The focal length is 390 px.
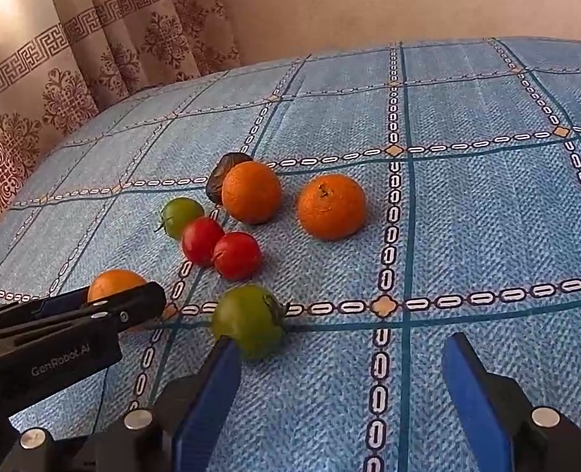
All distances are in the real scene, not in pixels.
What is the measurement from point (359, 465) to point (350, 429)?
17 mm

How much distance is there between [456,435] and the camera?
0.421ft

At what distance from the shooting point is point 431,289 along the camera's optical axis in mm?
182

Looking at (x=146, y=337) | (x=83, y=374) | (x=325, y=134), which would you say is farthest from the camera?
(x=325, y=134)

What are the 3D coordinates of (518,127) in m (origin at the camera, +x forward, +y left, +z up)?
(0.245, -0.168, 0.083)

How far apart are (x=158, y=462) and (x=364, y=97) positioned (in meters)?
0.34

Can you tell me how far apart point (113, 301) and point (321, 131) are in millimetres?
216

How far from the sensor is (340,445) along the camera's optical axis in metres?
0.14

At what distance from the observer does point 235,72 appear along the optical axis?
1.747ft

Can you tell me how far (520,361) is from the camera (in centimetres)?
13.8

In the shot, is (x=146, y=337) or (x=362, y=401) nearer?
(x=362, y=401)

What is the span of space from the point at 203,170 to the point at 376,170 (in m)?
0.15

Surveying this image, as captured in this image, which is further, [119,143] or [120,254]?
[119,143]

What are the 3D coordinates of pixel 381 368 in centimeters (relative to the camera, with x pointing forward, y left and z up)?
(16.1, -3.9, -5.9)

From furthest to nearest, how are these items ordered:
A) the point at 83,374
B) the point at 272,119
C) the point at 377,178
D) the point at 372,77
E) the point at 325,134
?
the point at 372,77
the point at 272,119
the point at 325,134
the point at 377,178
the point at 83,374

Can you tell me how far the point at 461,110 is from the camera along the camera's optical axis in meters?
0.29

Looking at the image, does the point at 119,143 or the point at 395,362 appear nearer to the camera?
the point at 395,362

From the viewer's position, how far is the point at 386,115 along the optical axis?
30.4 centimetres

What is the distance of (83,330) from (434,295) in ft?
0.51

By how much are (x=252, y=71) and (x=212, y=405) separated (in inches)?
19.61

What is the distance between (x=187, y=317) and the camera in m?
0.21

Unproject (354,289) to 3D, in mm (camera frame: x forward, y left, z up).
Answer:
(195, -32, -27)

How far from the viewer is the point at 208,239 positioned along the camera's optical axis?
0.753 feet
